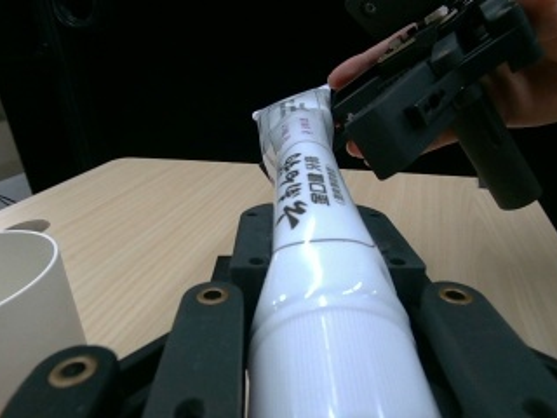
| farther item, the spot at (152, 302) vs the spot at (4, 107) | the spot at (4, 107) |
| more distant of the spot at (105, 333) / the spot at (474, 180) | the spot at (474, 180) |
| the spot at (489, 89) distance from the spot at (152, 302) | 264 mm |
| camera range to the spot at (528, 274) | 282 mm |
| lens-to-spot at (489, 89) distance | 213 mm |
